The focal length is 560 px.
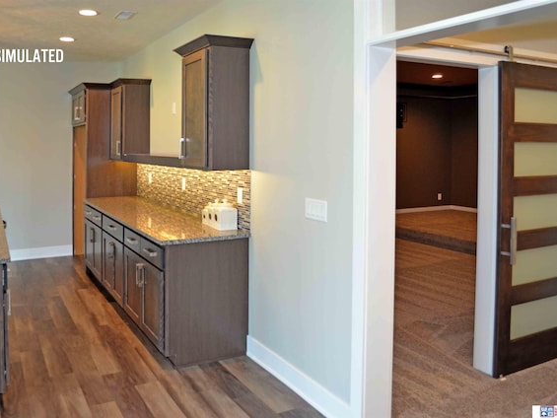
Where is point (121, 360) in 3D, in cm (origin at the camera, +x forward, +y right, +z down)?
(387, -110, 106)

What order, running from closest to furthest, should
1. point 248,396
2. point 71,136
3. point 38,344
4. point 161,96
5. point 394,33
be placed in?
point 394,33 < point 248,396 < point 38,344 < point 161,96 < point 71,136

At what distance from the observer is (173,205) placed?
5.43m

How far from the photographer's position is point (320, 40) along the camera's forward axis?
3120 millimetres

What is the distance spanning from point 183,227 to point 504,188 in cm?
225

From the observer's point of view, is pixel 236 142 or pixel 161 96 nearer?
pixel 236 142

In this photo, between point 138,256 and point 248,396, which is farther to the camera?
point 138,256

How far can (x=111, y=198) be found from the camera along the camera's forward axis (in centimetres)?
627

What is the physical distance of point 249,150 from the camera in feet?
12.7

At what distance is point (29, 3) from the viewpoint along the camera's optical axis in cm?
422

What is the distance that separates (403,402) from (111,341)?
2.23 metres

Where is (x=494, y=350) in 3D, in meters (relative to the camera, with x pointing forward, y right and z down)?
(3.66, 1.41, 0.92)

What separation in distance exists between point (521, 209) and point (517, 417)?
4.28 ft

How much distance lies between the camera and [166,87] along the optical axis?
18.2 ft

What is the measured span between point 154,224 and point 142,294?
1.81ft

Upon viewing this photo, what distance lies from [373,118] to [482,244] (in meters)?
1.42

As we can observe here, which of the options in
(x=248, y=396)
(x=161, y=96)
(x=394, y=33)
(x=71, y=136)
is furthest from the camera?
(x=71, y=136)

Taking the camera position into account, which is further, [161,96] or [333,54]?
[161,96]

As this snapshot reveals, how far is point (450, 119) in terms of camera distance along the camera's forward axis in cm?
1191

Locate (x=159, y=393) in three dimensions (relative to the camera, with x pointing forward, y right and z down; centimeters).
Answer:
(335, -72, 112)

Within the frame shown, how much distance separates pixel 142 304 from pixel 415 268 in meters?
4.10

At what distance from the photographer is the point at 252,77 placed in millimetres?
3823

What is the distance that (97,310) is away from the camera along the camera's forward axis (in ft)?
16.6
